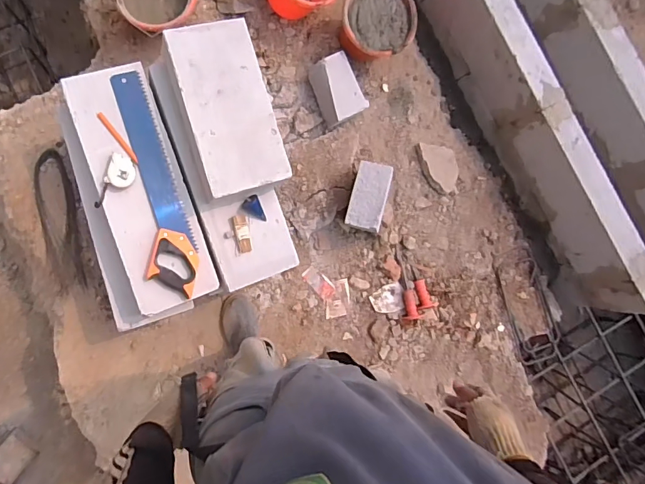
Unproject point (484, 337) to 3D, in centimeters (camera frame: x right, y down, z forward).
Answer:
(52.9, 31.4, 163.2)

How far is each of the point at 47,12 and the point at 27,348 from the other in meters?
1.65

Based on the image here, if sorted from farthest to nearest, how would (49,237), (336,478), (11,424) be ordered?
(11,424) > (49,237) > (336,478)

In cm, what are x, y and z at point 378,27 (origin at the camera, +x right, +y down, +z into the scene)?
(16.6, -66.8, 136.8)

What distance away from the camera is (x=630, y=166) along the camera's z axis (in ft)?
5.47

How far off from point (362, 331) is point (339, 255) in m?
0.26

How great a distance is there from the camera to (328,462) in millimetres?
324

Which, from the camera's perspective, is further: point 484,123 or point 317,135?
point 484,123

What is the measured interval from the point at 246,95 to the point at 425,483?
2.880 feet

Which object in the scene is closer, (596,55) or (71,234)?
(71,234)

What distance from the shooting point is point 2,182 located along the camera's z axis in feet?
3.74

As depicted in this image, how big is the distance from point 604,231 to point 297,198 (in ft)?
3.14

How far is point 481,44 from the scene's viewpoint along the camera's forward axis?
1.51 metres

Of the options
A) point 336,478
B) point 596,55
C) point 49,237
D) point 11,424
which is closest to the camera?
point 336,478

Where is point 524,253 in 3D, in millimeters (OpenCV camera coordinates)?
(681, 32, 1673)

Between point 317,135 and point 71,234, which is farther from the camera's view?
point 317,135

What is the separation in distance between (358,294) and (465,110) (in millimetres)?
802

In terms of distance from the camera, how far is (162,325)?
1283 millimetres

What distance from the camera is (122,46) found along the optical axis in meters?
1.25

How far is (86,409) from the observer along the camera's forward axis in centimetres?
117.4

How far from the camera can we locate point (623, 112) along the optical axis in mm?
1590

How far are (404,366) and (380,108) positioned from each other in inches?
33.54

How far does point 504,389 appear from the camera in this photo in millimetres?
1649
